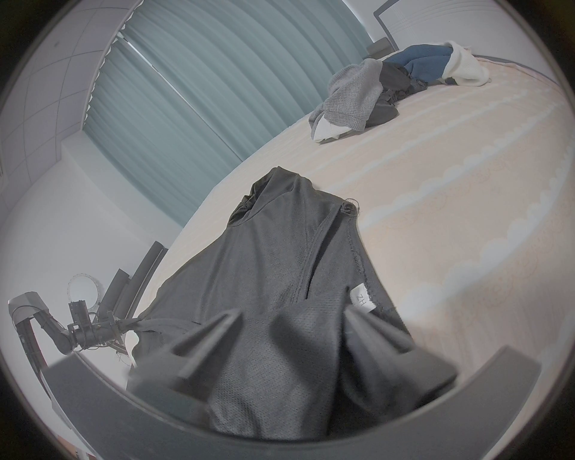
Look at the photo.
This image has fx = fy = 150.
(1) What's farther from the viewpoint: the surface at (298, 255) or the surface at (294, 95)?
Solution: surface at (294, 95)
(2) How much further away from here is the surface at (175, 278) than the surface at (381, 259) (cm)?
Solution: 27.0
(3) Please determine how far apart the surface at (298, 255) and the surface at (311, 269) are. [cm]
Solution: 2.6
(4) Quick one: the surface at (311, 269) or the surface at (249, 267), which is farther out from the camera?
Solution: surface at (249, 267)
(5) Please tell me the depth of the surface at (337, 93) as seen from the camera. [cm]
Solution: 21.5
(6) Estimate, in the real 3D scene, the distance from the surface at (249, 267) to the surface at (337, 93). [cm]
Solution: 32.5
